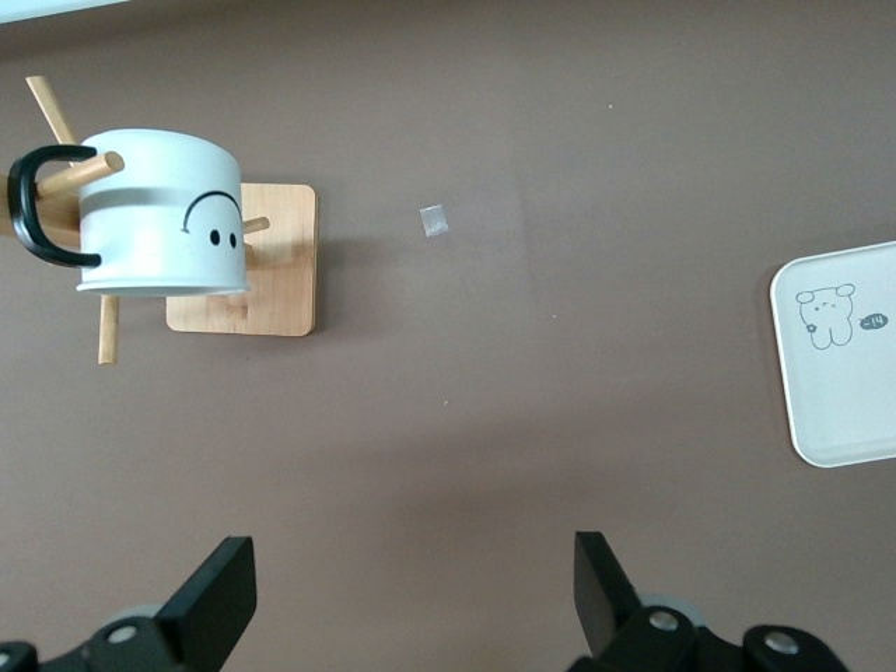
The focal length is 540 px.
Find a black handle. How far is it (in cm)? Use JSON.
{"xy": [23, 174], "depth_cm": 26.5}
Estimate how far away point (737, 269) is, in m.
0.562
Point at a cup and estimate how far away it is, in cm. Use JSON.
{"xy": [160, 220], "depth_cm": 29.5}
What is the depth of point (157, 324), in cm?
59.5
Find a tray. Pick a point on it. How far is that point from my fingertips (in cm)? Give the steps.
Where the fingertips would meet: at (418, 547), depth ≈ 16.4 cm
Tray: at (832, 300), depth ≈ 55.6 cm
Forward = object depth − fingertip depth = 55.6 − 16.4 = 39.2 cm
Right of the fingertips ≈ 40.3 cm
Down from the fingertips ≈ -10.5 cm
Distance = √(forward² + right² + down²) = √(39.2² + 40.3² + (-10.5)²) = 57.2 cm
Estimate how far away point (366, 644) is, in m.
0.599
